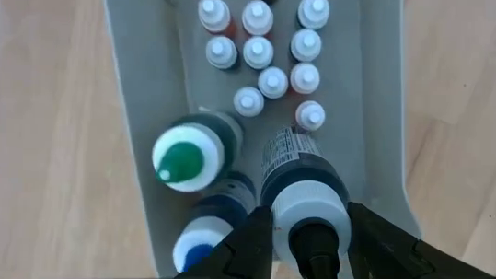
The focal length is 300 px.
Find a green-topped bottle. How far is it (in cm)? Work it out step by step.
Location: (186, 159)
Edges: (175, 123), (219, 177)
Size in the image = √((219 − 175)² + (177 − 123)²) = 70 px
Real size ≈ 2.7 cm
Distance = focal length × real size ÷ size in the image = 300 × 2.7 ÷ 70 = 11.6 cm
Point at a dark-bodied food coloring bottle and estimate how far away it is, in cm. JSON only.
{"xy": [294, 167], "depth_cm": 11.3}
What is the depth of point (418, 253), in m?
0.068
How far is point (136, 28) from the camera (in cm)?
14.9
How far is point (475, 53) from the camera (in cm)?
21.1
